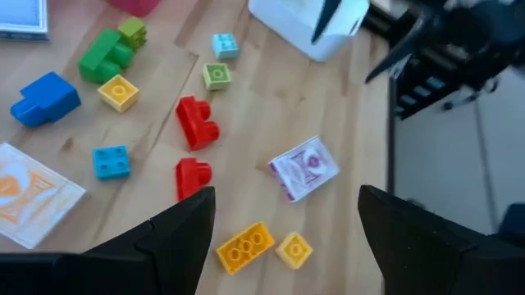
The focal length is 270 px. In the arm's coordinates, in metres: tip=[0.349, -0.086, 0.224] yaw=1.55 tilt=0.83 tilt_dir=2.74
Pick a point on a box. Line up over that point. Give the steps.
Box: at (41, 196)
Where the gripper would land: (197, 240)
Gap right in the image ≈ -0.157 m
Gap up in the image ≈ 0.035 m
Image right, in the arm's axes = (cos(yaw), sin(yaw)) = (cos(1.55), sin(1.55)) = (0.021, 1.000)
Image up, in the arm's axes = (-sin(yaw), cos(yaw)) = (-1.000, 0.021)
Move = gap right × image right + gap up × image up = -0.157 × (0.021, 1.000) + 0.035 × (-1.000, 0.021) = (-0.038, -0.156) m
Goal = tip + move = (0.349, -0.086) + (-0.038, -0.156) = (0.311, -0.242) m
Distance to move = √((-0.038)² + (-0.156)²) = 0.161 m
Lined up to begin with (within 0.02 m)? 0.161 ≥ 0.02, so no
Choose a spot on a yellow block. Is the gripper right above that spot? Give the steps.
Yellow block: at (252, 242)
Where the gripper would land: (197, 240)
Gap right in the image ≈ 0.060 m
Gap up in the image ≈ -0.002 m
Image right, in the arm's axes = (cos(yaw), sin(yaw)) = (cos(1.55), sin(1.55)) = (0.021, 1.000)
Image up, in the arm's axes = (-sin(yaw), cos(yaw)) = (-1.000, 0.021)
Move = gap right × image right + gap up × image up = 0.060 × (0.021, 1.000) + (-0.002) × (-1.000, 0.021) = (0.003, 0.060) m
Goal = tip + move = (0.349, -0.086) + (0.003, 0.060) = (0.352, -0.026) m
Distance to move = √(0.003² + 0.060²) = 0.060 m
Lined up (within 0.02 m)? 0.060 ≥ 0.02, so no
